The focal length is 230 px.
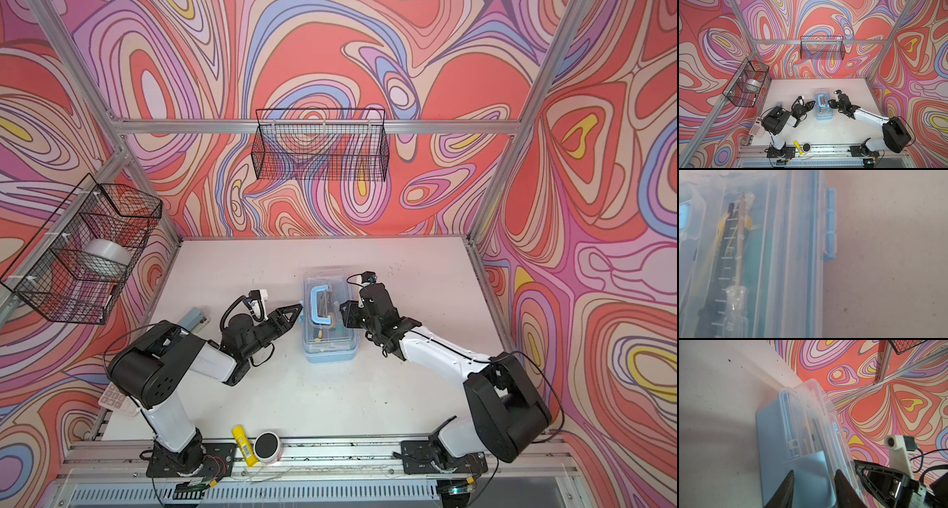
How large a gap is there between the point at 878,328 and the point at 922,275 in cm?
5.2

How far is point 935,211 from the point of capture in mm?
230

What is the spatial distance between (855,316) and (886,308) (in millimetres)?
24

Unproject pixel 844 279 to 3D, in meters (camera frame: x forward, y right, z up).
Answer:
(0.222, 0.024, -0.021)

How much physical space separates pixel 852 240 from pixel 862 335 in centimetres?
7.9

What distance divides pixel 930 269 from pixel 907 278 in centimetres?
1.7

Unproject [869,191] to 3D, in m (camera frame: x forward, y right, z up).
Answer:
(0.245, 0.050, 0.056)

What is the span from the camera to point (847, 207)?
9.63 inches

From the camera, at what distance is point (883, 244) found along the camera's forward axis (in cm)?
22.7

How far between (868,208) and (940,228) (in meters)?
0.056

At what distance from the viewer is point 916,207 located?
234mm

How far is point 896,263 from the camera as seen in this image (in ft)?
0.723

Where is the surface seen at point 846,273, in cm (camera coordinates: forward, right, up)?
(22.4, 2.6, -1.7)

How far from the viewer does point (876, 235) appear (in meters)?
0.231

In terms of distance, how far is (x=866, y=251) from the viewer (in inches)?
8.96

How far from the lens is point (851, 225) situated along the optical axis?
0.238 m

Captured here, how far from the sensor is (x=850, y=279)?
221 millimetres
